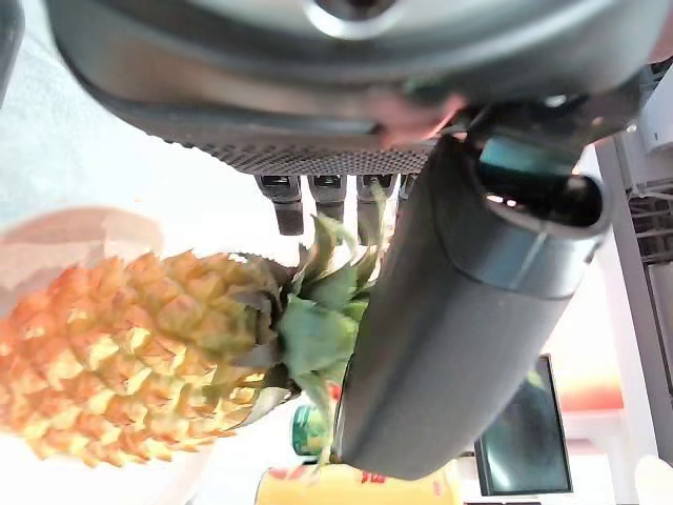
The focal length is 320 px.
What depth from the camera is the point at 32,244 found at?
5.75 inches

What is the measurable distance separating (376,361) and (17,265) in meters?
0.170

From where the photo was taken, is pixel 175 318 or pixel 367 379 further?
pixel 175 318

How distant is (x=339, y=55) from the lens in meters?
0.043

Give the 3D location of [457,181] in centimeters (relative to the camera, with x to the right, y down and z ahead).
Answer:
(1.7, -1.4, 5.1)

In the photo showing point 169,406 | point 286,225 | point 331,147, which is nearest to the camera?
point 331,147

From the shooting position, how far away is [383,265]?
0.071 meters

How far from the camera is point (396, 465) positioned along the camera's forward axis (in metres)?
0.085

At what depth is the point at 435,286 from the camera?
56mm

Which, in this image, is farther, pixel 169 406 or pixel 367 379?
pixel 169 406

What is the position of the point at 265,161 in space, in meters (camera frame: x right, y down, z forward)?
(-0.022, -0.027, 0.081)

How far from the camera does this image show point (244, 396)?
11.1cm

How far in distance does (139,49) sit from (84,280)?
4.79 inches

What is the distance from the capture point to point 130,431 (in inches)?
4.59

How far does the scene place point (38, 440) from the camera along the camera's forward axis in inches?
4.69

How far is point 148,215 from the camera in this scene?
0.219 metres

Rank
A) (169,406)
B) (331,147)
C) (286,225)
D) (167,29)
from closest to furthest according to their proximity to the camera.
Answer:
1. (167,29)
2. (331,147)
3. (169,406)
4. (286,225)

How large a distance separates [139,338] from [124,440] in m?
0.042

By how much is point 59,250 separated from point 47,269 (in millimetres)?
11

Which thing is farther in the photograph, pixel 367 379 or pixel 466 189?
pixel 367 379

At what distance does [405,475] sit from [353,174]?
8.8cm

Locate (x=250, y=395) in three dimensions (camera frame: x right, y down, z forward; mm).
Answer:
(-35, 45, 112)

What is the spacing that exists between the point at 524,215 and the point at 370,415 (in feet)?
0.177
